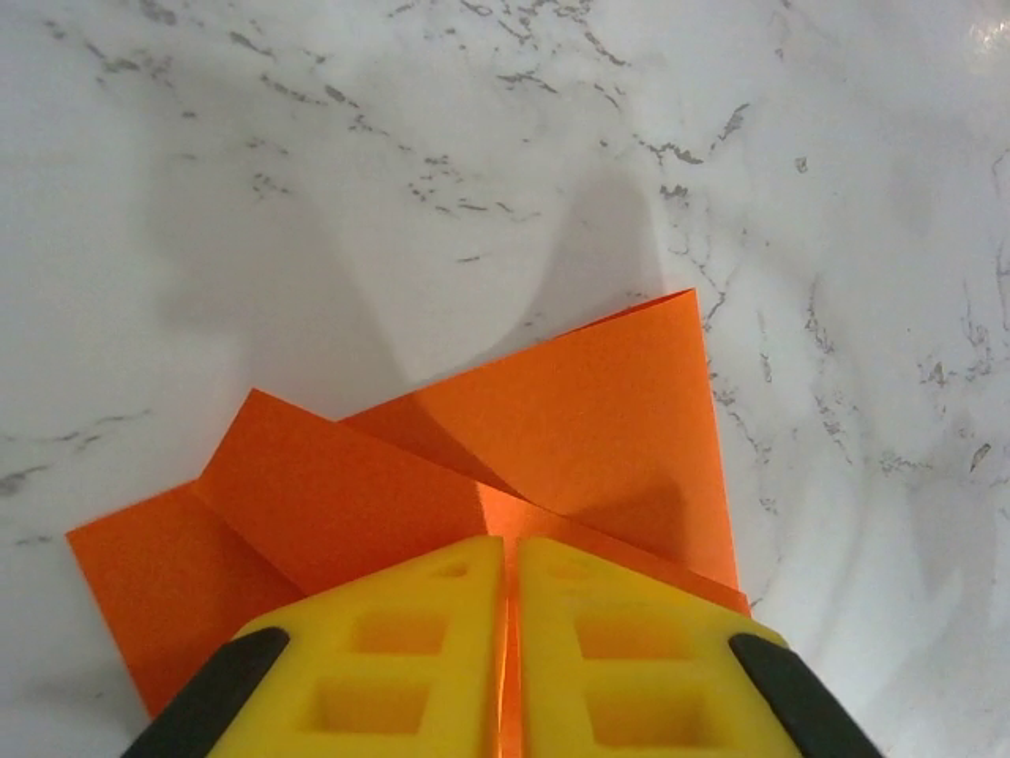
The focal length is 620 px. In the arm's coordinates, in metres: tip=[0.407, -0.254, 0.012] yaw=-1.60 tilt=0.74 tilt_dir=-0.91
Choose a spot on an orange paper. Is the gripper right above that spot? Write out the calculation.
Orange paper: pixel (177, 583)
Where the gripper would land: (508, 568)
Gap right in the image: about -0.045 m
Gap up in the image: about 0.008 m (measured parallel to the ground, though from here the point appears below the landing spot)
Image right, in the arm's axes = (cos(yaw), sin(yaw)) = (cos(-1.60), sin(-1.60)) = (-0.029, -1.000)
Image up, in the arm's axes = (-sin(yaw), cos(yaw)) = (1.000, -0.029)
Move = gap right * image right + gap up * image up = -0.045 * (-0.029, -1.000) + 0.008 * (1.000, -0.029) = (0.009, 0.045) m
Target = tip + move = (0.407, -0.254) + (0.009, 0.045) = (0.416, -0.209) m
Distance to move = sqrt(0.009^2 + 0.045^2) = 0.046 m
Lined up (within 0.02 m)? 0.046 >= 0.02, so no
